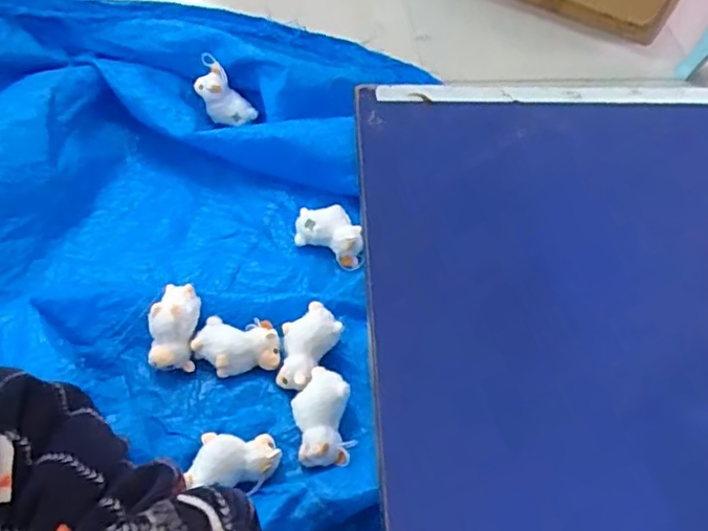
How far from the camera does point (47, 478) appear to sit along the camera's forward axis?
26.9 cm

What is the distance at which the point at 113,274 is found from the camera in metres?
0.984

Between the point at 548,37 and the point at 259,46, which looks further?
the point at 548,37

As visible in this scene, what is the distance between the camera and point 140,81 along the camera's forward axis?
1.122 m

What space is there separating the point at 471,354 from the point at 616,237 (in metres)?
0.131

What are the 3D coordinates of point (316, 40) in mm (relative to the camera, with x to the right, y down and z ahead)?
(-73, -437, 1233)

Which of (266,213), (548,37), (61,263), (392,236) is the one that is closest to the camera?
(392,236)

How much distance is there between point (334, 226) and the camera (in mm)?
1038

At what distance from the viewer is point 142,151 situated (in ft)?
3.684

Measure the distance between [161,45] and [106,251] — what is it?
396 mm

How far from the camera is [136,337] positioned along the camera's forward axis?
92.1 cm

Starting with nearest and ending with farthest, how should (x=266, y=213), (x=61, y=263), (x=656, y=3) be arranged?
1. (x=61, y=263)
2. (x=266, y=213)
3. (x=656, y=3)

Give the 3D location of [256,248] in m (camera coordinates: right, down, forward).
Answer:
(-0.164, -0.028, 1.055)

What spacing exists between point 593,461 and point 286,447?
1.921 feet

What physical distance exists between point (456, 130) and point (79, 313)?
2.099 feet

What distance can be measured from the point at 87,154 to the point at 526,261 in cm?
87.7

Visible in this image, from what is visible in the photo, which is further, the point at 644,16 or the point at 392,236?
the point at 644,16

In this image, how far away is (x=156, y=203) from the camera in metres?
1.051

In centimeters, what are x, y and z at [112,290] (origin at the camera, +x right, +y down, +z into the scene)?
(-35.7, 3.7, 92.3)

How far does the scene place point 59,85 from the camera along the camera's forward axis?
0.999 metres

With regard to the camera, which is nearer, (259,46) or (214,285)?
(214,285)

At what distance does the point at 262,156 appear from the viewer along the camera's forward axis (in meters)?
1.095

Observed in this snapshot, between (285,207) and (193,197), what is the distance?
0.160m
